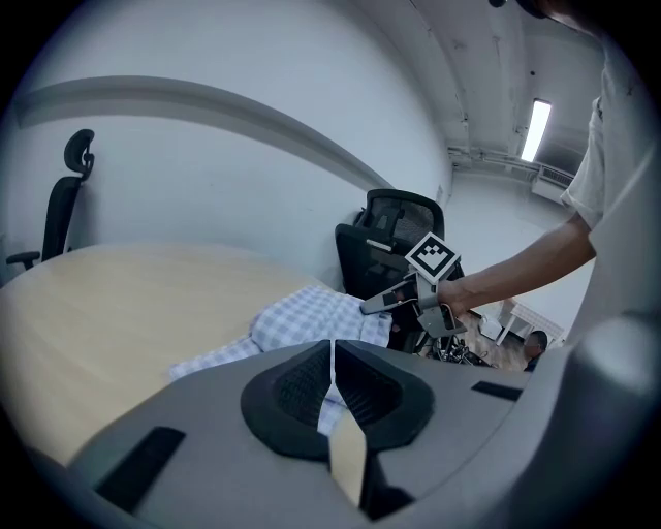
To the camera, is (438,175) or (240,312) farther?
(438,175)

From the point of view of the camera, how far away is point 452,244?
2.996 meters

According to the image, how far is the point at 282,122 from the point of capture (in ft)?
2.472

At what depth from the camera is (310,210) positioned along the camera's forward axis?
47.06 inches

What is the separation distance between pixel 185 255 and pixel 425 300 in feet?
2.148

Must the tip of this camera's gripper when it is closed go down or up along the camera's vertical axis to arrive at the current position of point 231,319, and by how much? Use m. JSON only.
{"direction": "down", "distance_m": 0.045}

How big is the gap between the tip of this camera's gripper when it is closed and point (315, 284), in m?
0.389

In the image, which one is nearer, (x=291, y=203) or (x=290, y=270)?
(x=290, y=270)

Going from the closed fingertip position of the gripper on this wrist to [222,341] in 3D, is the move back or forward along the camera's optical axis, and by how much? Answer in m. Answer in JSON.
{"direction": "forward", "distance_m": 0.081}

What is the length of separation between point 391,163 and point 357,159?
52.3 cm

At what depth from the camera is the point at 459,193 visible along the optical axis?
286.1 centimetres

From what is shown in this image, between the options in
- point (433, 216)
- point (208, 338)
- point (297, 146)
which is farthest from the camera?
point (297, 146)

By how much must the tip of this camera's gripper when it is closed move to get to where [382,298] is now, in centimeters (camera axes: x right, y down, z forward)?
(8.2, 0.7, 15.4)

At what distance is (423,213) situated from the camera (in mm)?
436

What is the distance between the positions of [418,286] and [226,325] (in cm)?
31.6

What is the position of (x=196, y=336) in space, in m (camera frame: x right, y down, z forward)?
(-0.199, 0.108, 0.177)

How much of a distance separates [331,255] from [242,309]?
1.270 meters

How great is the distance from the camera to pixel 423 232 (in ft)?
1.509

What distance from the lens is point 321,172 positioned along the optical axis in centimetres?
112.5

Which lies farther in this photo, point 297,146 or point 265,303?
point 297,146

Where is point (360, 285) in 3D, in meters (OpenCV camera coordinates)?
(0.132, 0.098, 0.683)

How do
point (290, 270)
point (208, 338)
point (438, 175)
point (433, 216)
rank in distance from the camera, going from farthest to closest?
point (438, 175) → point (290, 270) → point (433, 216) → point (208, 338)

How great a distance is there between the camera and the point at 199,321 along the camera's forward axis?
0.672 feet

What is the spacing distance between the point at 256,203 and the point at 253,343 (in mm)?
953

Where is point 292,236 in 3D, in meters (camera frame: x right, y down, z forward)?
(-0.297, -0.214, 1.181)

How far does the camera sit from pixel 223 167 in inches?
27.93

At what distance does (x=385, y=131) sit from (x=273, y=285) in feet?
5.477
